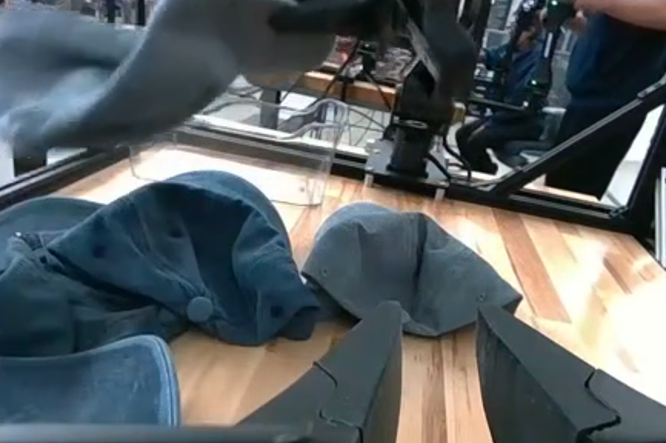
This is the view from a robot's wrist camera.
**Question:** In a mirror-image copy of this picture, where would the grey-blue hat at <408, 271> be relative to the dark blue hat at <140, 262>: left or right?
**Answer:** left

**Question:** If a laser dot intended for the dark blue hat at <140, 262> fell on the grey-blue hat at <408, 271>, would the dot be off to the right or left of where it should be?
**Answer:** right

